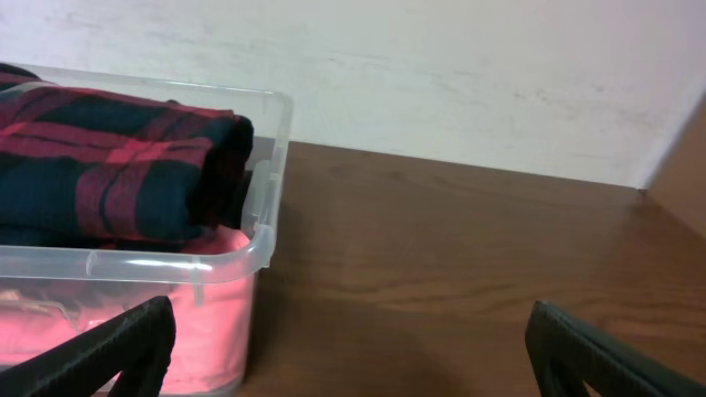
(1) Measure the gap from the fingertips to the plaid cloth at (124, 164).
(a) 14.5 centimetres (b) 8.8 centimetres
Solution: a
